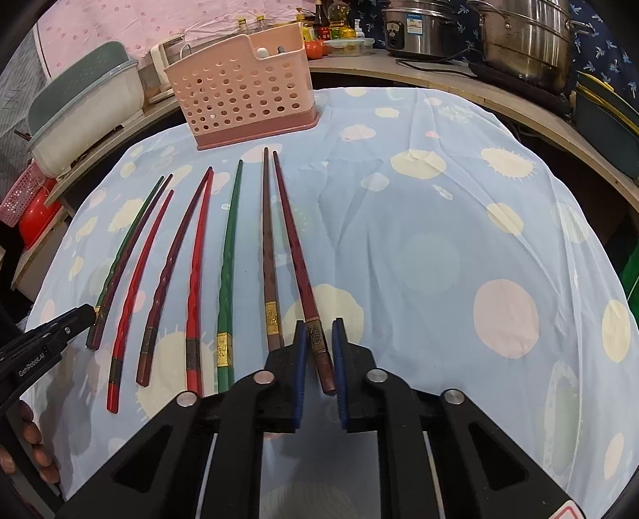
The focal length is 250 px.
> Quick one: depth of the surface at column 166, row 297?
Roughly 6.2 in from the viewpoint.
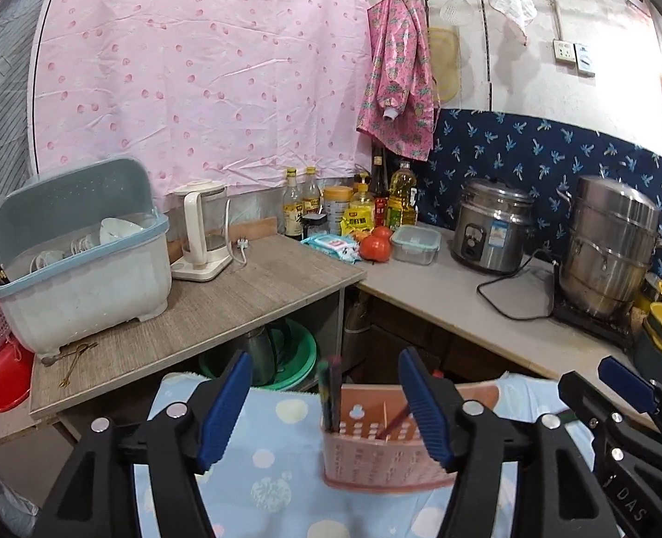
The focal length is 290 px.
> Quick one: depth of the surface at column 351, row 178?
Roughly 44.8 in from the viewpoint.
